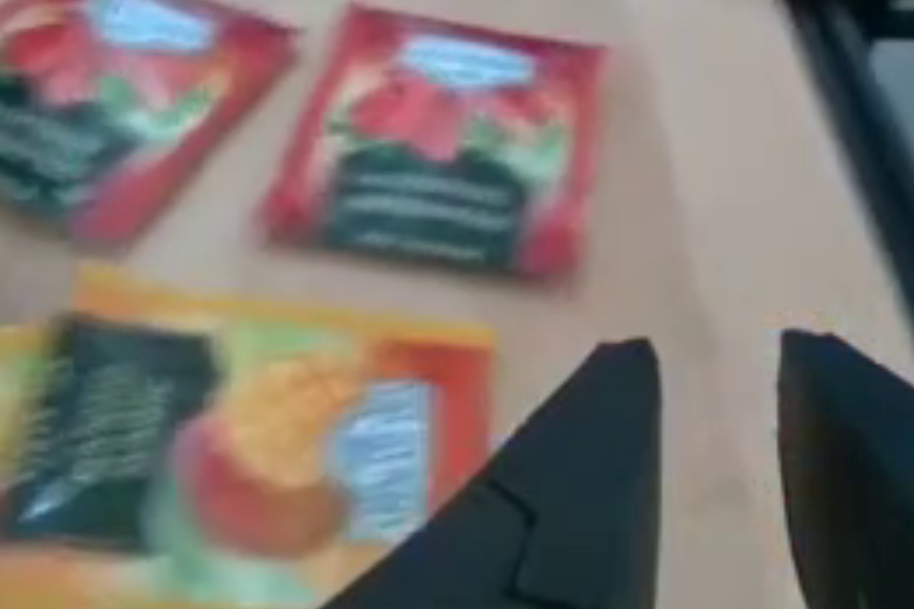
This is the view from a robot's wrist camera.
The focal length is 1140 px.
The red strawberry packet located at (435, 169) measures 6.5 cm across.
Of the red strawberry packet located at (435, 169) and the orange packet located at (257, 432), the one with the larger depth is the red strawberry packet.
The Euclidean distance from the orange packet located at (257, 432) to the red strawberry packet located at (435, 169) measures 7.3 cm.
